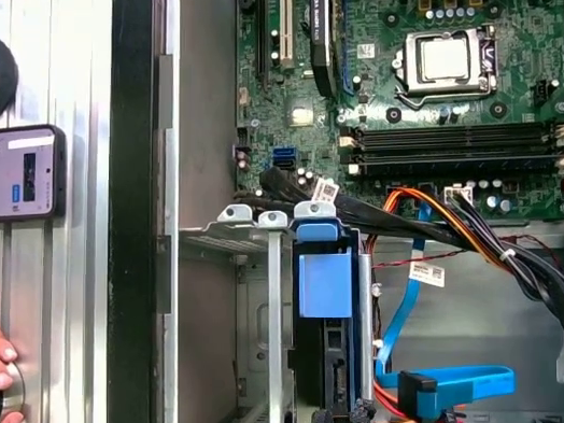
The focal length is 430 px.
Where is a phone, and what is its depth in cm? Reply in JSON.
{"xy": [17, 163], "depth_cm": 35.6}
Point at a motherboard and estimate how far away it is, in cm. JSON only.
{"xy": [438, 96], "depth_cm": 31.2}
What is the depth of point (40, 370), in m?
0.36
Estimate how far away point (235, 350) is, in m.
0.32
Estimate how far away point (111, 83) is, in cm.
17.2
